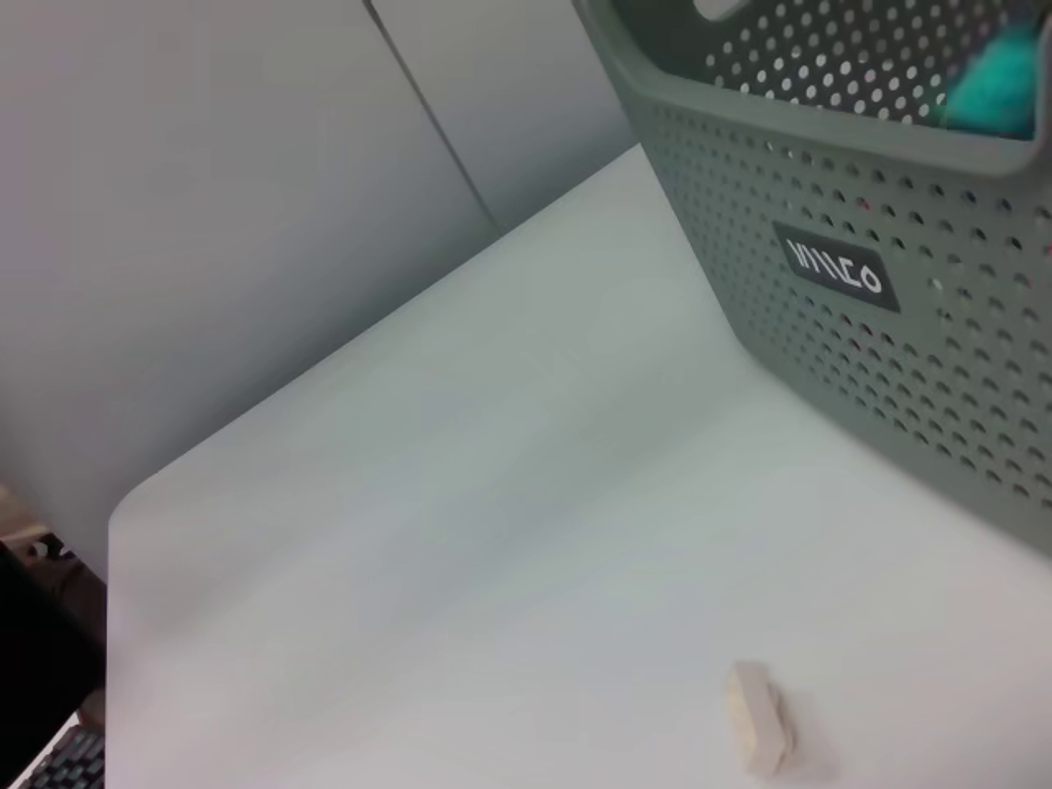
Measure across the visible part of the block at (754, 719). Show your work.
Actual span ≈ 1.6 cm
Opposite edges: (734, 726), (782, 710)
Span in pixels = √((782 - 734)² + (726 - 710)²) = 51 px
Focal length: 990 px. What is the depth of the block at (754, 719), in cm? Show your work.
Depth = focal length · actual span / span in pixels = 990 · 1.6 / 51 = 31.1 cm
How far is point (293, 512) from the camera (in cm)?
57.1
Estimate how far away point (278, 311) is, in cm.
71.5
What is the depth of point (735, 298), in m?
0.422
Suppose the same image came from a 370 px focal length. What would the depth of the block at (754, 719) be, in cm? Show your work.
Depth = focal length · actual span / span in pixels = 370 · 1.6 / 51 = 11.6 cm
